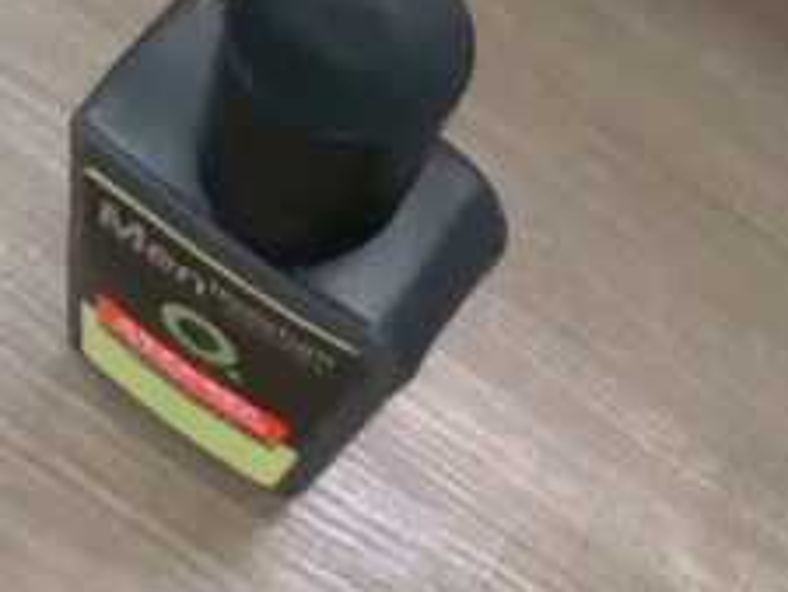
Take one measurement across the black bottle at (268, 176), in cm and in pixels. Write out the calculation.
Real span ≈ 6.2 cm
Endpoints: (102, 82), (467, 289)
Apparent span = √((467 − 102)² + (289 − 82)²) = 420 px
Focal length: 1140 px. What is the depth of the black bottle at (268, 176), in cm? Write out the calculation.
Distance from the camera = focal length × real span / apparent span = 1140 × 6.2 / 420 = 16.8 cm
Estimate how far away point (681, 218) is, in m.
0.307
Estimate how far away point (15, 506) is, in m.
0.247
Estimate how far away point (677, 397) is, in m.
0.289
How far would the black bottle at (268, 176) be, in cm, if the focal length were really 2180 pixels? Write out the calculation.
Distance from the camera = focal length × real span / apparent span = 2180 × 6.2 / 420 = 32.2 cm
